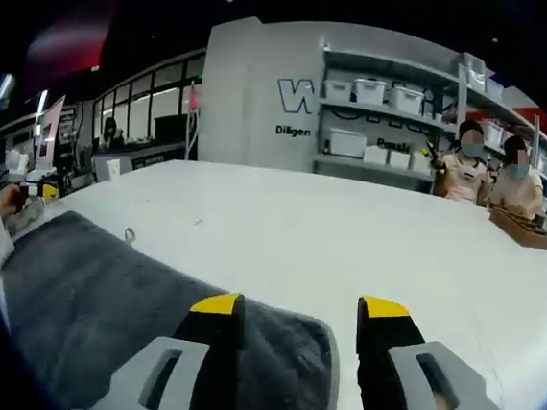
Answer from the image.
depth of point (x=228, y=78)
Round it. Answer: approx. 2.4m
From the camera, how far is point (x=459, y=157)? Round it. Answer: approx. 0.9m
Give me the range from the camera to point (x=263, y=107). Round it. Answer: approx. 2.5m
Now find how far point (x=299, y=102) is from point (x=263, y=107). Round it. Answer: approx. 0.5m
